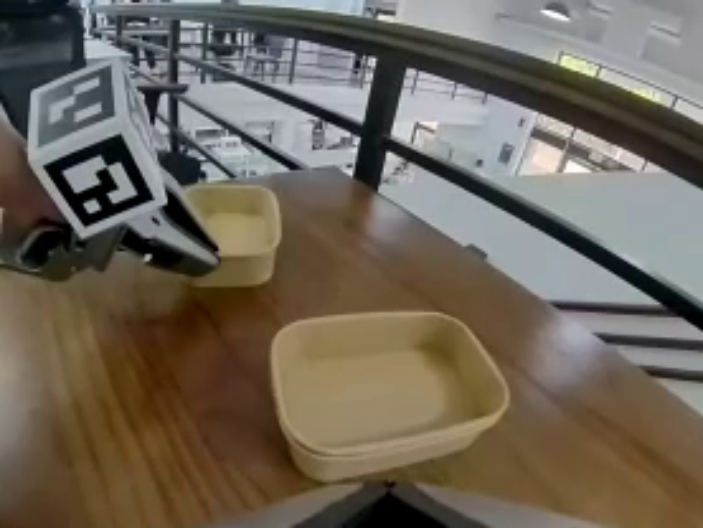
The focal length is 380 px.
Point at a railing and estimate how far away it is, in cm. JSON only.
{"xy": [678, 145], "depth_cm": 42.3}
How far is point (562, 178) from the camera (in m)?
2.038
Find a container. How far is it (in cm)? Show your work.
Position in the image: (392, 389)
Endpoints: (278, 412), (490, 359)
Span in pixels = √((490 − 278)² + (412 − 359)²) = 219 px
Real span ≈ 18.0 cm
Distance = focal length × real span / span in pixels = 380 × 18.0 / 219 = 31.2 cm
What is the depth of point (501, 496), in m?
0.266
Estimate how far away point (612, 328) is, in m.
2.025
